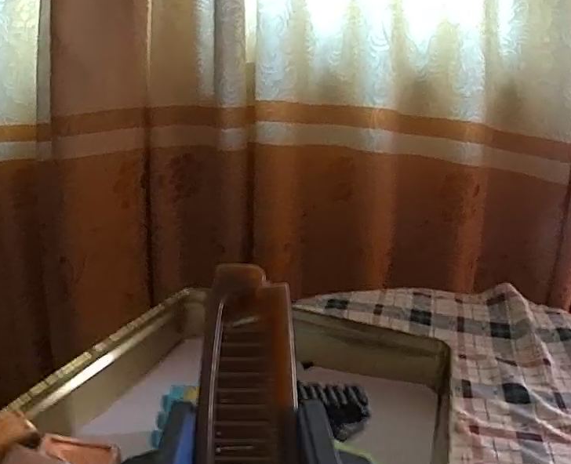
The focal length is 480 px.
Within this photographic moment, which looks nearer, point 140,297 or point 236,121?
point 236,121

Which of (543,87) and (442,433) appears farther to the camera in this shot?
(543,87)

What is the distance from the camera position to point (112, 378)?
268 mm

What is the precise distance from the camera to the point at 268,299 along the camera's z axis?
13.6 cm

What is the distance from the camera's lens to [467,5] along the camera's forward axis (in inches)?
25.15

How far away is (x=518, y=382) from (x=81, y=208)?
618mm

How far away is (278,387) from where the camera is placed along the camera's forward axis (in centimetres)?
11.6

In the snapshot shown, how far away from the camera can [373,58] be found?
0.67 metres

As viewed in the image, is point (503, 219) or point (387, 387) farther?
point (503, 219)

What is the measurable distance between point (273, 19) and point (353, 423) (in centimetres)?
60.3

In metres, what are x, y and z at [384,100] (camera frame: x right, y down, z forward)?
(0.146, -0.195, 0.679)

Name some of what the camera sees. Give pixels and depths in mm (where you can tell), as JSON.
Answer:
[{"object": "copper box", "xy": [75, 458]}, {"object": "gold metal tray", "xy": [440, 387]}, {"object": "brown comb", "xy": [248, 450], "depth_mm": 103}]

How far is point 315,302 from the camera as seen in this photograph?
1.516 feet

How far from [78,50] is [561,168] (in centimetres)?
74.8

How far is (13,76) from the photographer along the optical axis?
727 mm

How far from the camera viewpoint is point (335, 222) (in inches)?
29.51

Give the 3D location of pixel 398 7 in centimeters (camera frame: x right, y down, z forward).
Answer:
(17.6, -34.5, 66.3)

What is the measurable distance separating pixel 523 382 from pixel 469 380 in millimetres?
50
